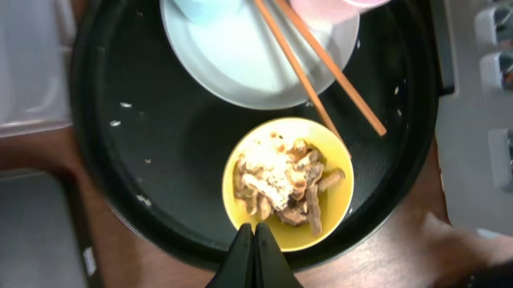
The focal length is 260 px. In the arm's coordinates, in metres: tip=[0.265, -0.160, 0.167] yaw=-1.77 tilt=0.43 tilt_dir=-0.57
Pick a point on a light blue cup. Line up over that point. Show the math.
Light blue cup: at (203, 11)
Spot straight below the gripper: (230, 174)
Offset right in the picture ≈ -0.022 m
Offset up in the picture ≈ 0.134 m
Picture right, in the arm's axes = (cos(yaw), sin(yaw)) = (cos(-1.77), sin(-1.77)) = (-0.198, -0.980)
Picture up, in the arm's axes = (-sin(yaw), cos(yaw)) = (0.980, -0.198)
Move = offset right · picture right + offset up · picture up = -0.022 · (-0.198, -0.980) + 0.134 · (0.980, -0.198) = (0.136, -0.005) m
New position = tip + move = (0.265, -0.160) + (0.136, -0.005) = (0.401, -0.165) m
Length of the move = √(0.136² + (-0.005)²) = 0.136 m
Already lined up (within 0.02 m)? 0.136 ≥ 0.02, so no
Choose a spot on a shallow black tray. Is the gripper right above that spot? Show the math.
Shallow black tray: at (155, 157)
Spot straight below the gripper: (230, 174)
Offset right in the picture ≈ -0.071 m
Offset up in the picture ≈ 0.011 m
Picture right, in the arm's axes = (cos(yaw), sin(yaw)) = (cos(-1.77), sin(-1.77)) = (-0.198, -0.980)
Picture up, in the arm's axes = (-sin(yaw), cos(yaw)) = (0.980, -0.198)
Move = offset right · picture right + offset up · picture up = -0.071 · (-0.198, -0.980) + 0.011 · (0.980, -0.198) = (0.025, 0.067) m
New position = tip + move = (0.265, -0.160) + (0.025, 0.067) = (0.290, -0.093) m
Length of the move = √(0.025² + 0.067²) = 0.072 m
Lined up (within 0.02 m)? 0.072 ≥ 0.02, so no
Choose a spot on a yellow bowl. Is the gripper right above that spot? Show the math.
Yellow bowl: at (296, 239)
Spot straight below the gripper: (230, 174)
Offset right in the picture ≈ 0.062 m
Offset up in the picture ≈ -0.064 m
Picture right, in the arm's axes = (cos(yaw), sin(yaw)) = (cos(-1.77), sin(-1.77)) = (-0.198, -0.980)
Picture up, in the arm's axes = (-sin(yaw), cos(yaw)) = (0.980, -0.198)
Move = offset right · picture right + offset up · picture up = 0.062 · (-0.198, -0.980) + (-0.064) · (0.980, -0.198) = (-0.075, -0.048) m
New position = tip + move = (0.265, -0.160) + (-0.075, -0.048) = (0.190, -0.208) m
Length of the move = √((-0.075)² + (-0.048)²) = 0.089 m
Lined up (within 0.02 m)? 0.089 ≥ 0.02, so no
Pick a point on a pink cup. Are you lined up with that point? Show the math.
Pink cup: at (321, 12)
Spot straight below the gripper: (230, 174)
Offset right in the picture ≈ 0.076 m
Offset up in the picture ≈ 0.139 m
Picture right, in the arm's axes = (cos(yaw), sin(yaw)) = (cos(-1.77), sin(-1.77)) = (-0.198, -0.980)
Picture up, in the arm's axes = (-sin(yaw), cos(yaw)) = (0.980, -0.198)
Move = offset right · picture right + offset up · picture up = 0.076 · (-0.198, -0.980) + 0.139 · (0.980, -0.198) = (0.121, -0.102) m
New position = tip + move = (0.265, -0.160) + (0.121, -0.102) = (0.386, -0.262) m
Length of the move = √(0.121² + (-0.102)²) = 0.158 m
Lined up (within 0.02 m)? 0.158 ≥ 0.02, so no
